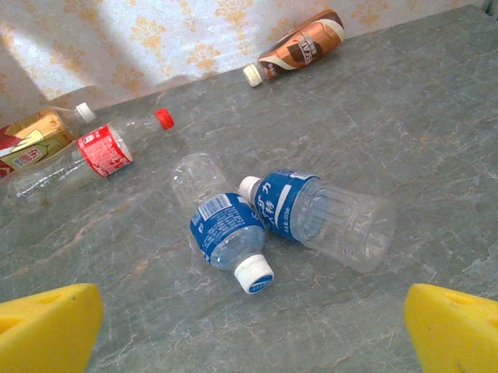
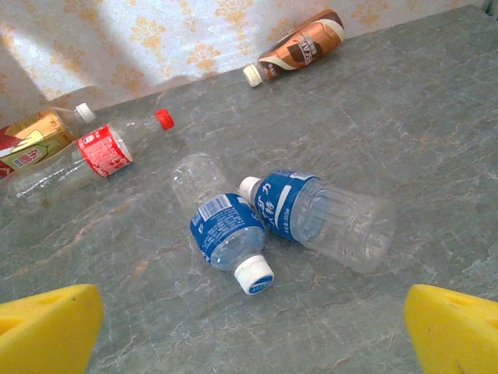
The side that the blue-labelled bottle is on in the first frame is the right.
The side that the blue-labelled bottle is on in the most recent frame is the right.
